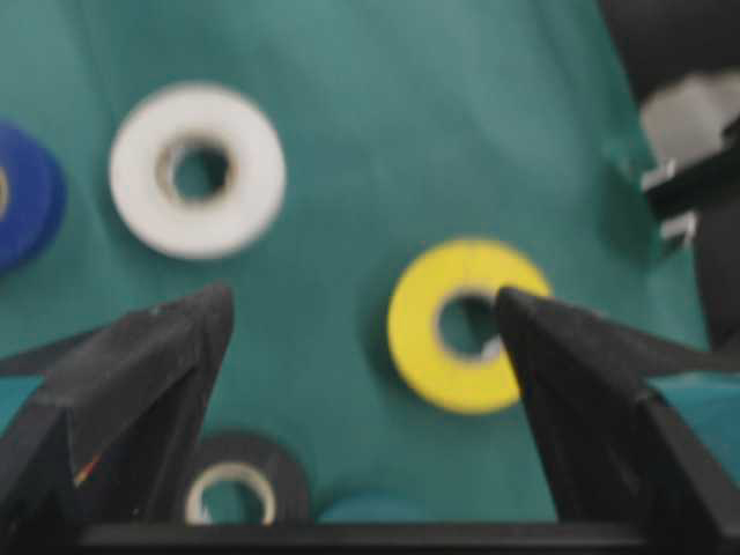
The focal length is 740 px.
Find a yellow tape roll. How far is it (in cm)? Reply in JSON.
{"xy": [458, 268], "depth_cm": 33.0}
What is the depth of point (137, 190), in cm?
32.9
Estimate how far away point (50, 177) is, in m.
0.329
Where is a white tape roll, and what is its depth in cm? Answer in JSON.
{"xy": [186, 118], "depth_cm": 33.4}
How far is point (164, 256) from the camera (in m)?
0.345
